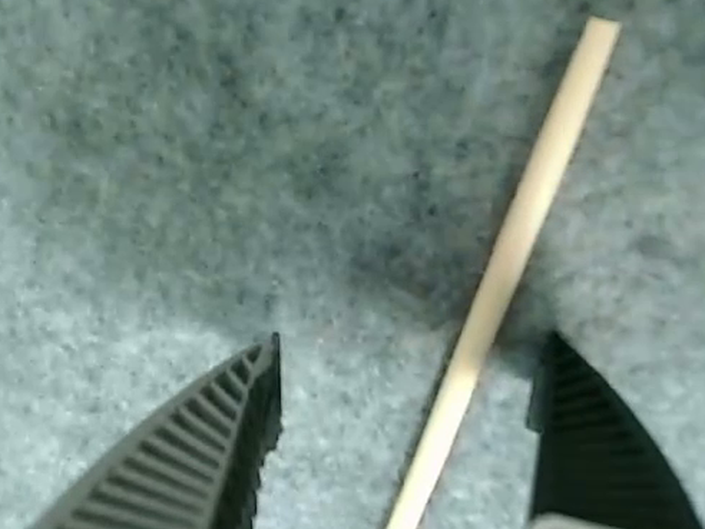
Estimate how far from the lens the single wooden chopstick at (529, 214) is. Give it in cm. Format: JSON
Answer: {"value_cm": 12.0}
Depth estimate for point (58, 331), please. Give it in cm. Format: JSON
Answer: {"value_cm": 15.2}
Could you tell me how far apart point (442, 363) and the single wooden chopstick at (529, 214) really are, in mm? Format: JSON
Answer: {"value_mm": 39}
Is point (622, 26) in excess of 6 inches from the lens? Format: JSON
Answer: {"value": false}
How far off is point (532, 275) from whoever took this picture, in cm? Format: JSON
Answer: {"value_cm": 12.8}
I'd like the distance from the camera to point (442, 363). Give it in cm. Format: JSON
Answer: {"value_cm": 14.1}
